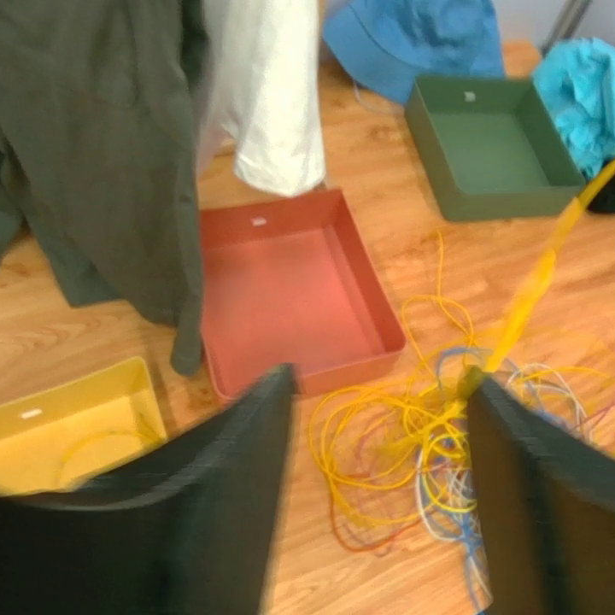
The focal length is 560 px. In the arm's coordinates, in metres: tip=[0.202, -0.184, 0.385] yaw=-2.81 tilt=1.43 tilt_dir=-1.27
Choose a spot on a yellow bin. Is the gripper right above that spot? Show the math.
Yellow bin: pixel (26, 447)
Going straight down, the gripper lands at: (276, 565)
Error right in the image ~ -0.218 m
Error up in the image ~ 0.082 m
Image right, in the arm's axes = (cos(yaw), sin(yaw)) = (cos(-2.81), sin(-2.81)) = (-0.946, -0.326)
Image up, in the arm's axes = (-sin(yaw), cos(yaw)) = (0.326, -0.946)
Move = error right * image right + error up * image up = -0.218 * (-0.946, -0.326) + 0.082 * (0.326, -0.946) = (0.233, -0.007) m
Target = tip + move = (0.202, -0.184) + (0.233, -0.007) = (0.435, -0.191) m
Length of the move = sqrt(0.233**2 + (-0.007)**2) = 0.233 m
Lined up (within 0.02 m)? 0.233 >= 0.02, so no
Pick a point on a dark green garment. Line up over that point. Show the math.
Dark green garment: pixel (11, 118)
Going straight down, the gripper lands at: (276, 565)
Error right in the image ~ -0.244 m
Error up in the image ~ 0.280 m
Image right, in the arm's axes = (cos(yaw), sin(yaw)) = (cos(-2.81), sin(-2.81)) = (-0.946, -0.326)
Image up, in the arm's axes = (-sin(yaw), cos(yaw)) = (0.326, -0.946)
Move = error right * image right + error up * image up = -0.244 * (-0.946, -0.326) + 0.280 * (0.326, -0.946) = (0.322, -0.185) m
Target = tip + move = (0.202, -0.184) + (0.322, -0.185) = (0.524, -0.369) m
Length of the move = sqrt(0.322**2 + (-0.185)**2) = 0.371 m
Lined up to begin with (within 0.02 m)? 0.371 >= 0.02, so no
